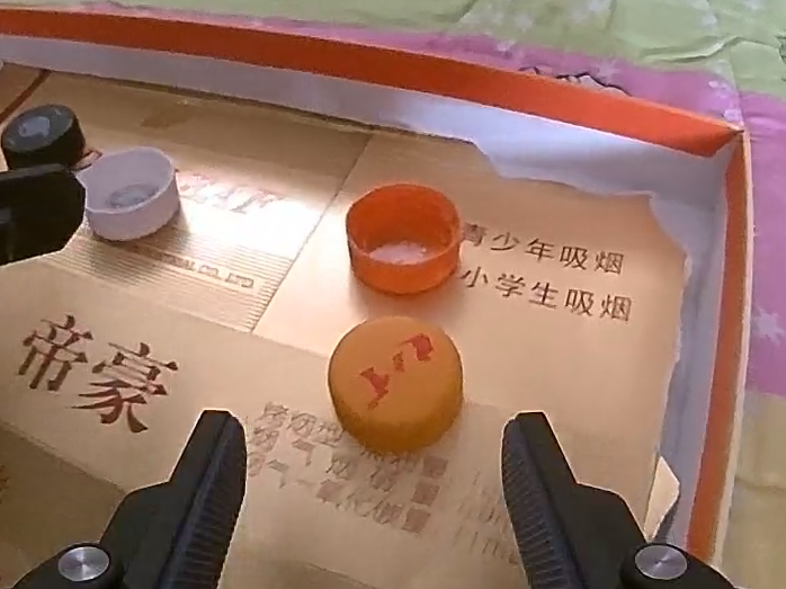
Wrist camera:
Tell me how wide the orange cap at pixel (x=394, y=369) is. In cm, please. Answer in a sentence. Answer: I'd estimate 2.9 cm.
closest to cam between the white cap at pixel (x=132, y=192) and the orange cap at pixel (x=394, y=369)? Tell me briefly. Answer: Closer: the orange cap
